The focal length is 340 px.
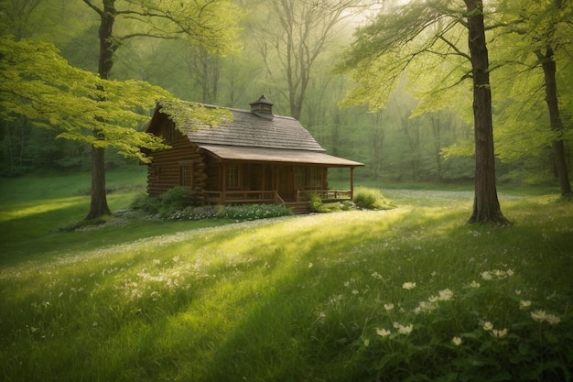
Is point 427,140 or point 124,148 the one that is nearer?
point 124,148

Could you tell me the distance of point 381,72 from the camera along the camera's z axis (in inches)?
470

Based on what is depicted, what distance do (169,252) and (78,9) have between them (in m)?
44.4

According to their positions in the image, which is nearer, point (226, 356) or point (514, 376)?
point (514, 376)

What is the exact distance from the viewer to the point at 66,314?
15.7 ft

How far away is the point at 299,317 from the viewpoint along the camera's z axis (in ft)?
12.5

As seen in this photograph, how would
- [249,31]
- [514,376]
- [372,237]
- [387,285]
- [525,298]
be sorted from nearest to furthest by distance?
[514,376] → [525,298] → [387,285] → [372,237] → [249,31]

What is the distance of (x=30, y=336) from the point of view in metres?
4.27

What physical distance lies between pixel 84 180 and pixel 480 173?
47665 mm

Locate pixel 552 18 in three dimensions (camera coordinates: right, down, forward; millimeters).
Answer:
(6901, -4466, 8922)

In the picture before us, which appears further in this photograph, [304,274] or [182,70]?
[182,70]

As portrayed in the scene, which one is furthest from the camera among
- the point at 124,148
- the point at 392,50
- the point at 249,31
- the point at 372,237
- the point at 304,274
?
the point at 249,31

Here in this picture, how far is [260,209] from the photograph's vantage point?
20906 mm

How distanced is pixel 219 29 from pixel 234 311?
18.7 m

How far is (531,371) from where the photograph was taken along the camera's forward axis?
2355 mm

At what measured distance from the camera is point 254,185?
1032 inches

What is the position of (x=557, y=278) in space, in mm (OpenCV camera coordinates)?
(3315, 1062, 4199)

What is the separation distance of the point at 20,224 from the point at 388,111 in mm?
53368

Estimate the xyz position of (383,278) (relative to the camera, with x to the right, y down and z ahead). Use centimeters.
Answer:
(135, 121, 477)

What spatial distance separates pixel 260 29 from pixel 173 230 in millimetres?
33106

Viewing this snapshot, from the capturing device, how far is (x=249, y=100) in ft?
200

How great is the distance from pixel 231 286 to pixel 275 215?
617 inches

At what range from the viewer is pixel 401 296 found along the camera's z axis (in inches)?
153
